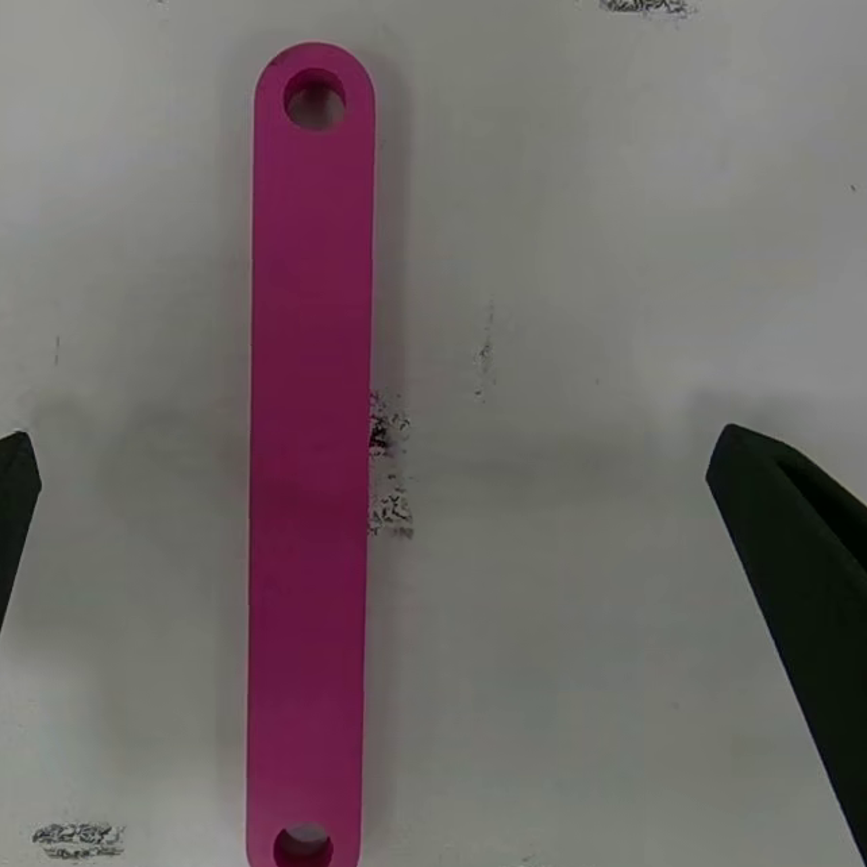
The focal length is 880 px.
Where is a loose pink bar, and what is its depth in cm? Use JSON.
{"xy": [309, 471], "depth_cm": 13.2}
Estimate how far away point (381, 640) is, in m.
0.140
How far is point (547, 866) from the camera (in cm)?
14.1
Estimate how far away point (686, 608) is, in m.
0.139
